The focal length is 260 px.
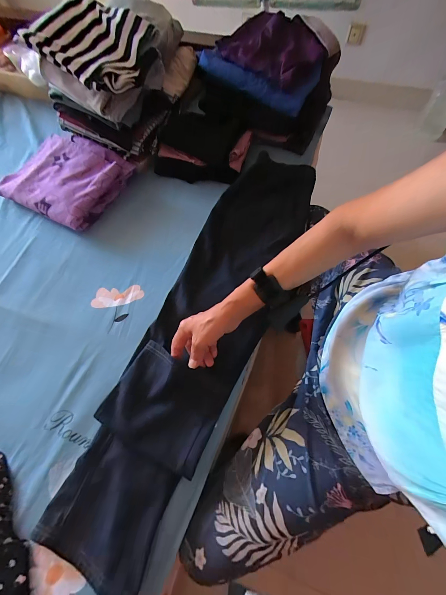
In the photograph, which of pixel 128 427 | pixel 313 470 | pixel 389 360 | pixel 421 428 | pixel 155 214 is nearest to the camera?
pixel 421 428

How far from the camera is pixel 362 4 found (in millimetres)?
1262

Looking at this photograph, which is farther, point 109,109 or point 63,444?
point 109,109

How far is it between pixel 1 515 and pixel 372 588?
0.976 metres

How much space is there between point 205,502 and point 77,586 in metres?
0.198

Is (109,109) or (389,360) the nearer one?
(389,360)

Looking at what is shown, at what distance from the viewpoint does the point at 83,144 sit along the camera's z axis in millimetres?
689

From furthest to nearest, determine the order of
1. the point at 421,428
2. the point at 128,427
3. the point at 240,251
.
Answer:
the point at 240,251
the point at 128,427
the point at 421,428

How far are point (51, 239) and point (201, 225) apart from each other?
1.188ft

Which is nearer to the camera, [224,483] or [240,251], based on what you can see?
[224,483]

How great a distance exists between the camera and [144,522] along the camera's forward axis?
41.3cm

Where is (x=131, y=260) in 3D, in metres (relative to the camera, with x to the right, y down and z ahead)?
(-0.219, -0.094, 0.630)

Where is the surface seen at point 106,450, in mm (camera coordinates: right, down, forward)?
(-193, 254, 453)

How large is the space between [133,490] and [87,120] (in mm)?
795

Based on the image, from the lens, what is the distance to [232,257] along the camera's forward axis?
0.560 m

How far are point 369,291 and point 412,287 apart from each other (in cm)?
15.4

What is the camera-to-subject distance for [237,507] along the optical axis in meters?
0.421

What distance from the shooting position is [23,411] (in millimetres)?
502

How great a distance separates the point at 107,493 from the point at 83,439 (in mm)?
98

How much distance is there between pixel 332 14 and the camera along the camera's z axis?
111.5 cm

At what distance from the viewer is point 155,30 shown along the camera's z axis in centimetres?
53.1

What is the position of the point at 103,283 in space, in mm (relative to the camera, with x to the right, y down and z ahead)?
(-268, -34, 596)

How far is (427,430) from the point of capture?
0.750 feet
